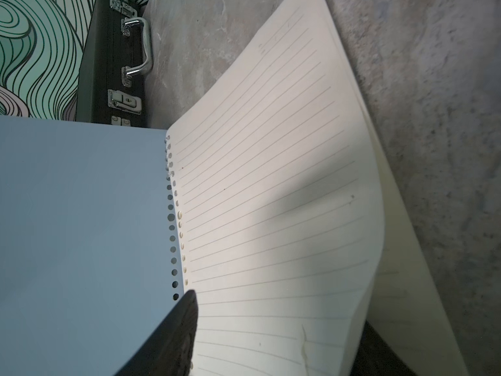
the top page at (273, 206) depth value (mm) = 130
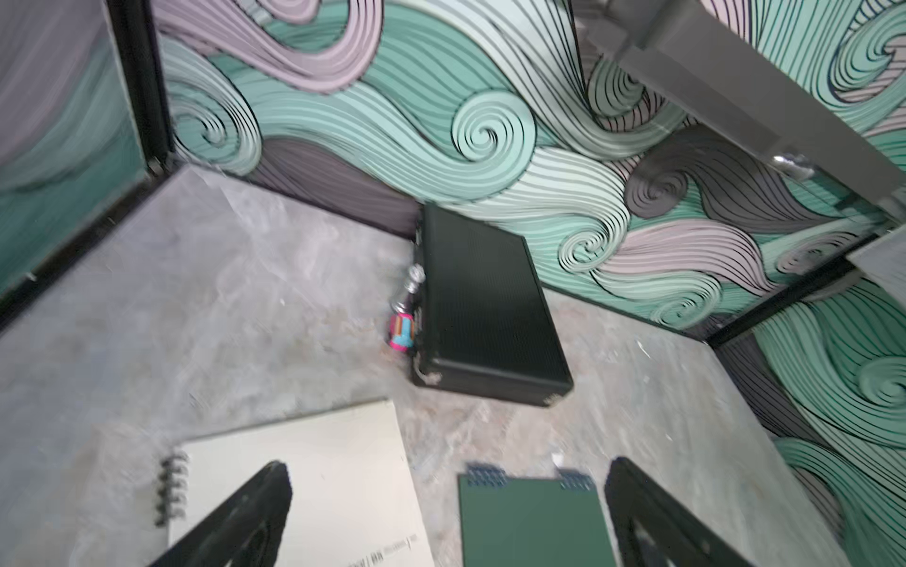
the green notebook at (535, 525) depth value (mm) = 333
